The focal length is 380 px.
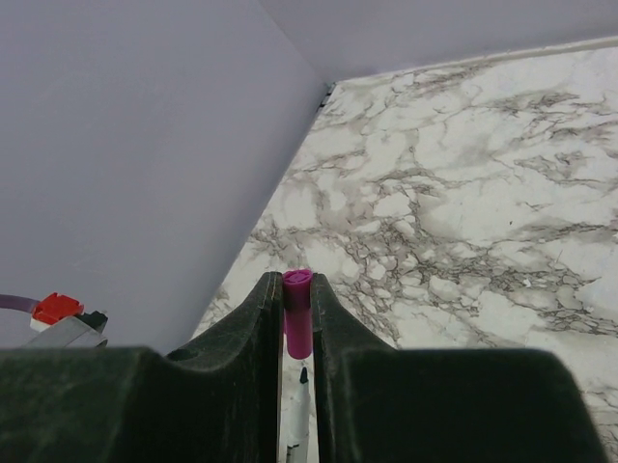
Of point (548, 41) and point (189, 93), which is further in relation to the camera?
point (189, 93)

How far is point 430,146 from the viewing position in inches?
20.97

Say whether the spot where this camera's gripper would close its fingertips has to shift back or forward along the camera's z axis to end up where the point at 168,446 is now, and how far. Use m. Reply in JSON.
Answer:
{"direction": "back", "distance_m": 0.107}

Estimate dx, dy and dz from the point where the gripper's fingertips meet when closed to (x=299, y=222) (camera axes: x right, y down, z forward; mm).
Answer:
(-14, -39, 479)

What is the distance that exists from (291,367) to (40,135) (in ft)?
1.502

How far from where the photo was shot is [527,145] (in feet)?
1.446

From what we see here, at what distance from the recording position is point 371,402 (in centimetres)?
3.2

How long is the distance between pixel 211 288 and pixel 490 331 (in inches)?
19.56

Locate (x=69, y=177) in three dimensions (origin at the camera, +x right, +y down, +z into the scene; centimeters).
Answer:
(-34.5, -8.1, 53.2)

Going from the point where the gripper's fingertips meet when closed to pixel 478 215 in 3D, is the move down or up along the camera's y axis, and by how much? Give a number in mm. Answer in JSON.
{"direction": "up", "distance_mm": 41}

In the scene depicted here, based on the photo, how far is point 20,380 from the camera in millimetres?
33

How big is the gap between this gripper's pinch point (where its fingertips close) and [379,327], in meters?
0.324

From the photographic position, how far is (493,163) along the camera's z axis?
45.7cm

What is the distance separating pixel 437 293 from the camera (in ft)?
1.389

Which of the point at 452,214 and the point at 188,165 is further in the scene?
the point at 188,165

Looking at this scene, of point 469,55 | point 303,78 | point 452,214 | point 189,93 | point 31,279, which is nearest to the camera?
point 452,214

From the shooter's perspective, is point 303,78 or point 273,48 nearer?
point 273,48

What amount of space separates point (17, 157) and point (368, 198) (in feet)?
1.562

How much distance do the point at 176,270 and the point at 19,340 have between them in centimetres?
23.7

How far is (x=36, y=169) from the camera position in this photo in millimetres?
505

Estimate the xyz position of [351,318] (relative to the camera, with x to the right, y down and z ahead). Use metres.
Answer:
(0.010, 0.022, 0.097)

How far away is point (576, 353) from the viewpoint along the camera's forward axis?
0.320 metres

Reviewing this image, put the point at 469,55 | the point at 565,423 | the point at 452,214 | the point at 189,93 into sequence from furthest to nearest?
the point at 189,93 → the point at 469,55 → the point at 452,214 → the point at 565,423

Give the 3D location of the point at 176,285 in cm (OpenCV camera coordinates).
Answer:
(-24.1, 9.2, 67.0)

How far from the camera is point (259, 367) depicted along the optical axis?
0.084 m

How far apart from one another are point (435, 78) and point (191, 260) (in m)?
0.513

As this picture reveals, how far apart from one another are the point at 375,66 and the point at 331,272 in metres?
0.406
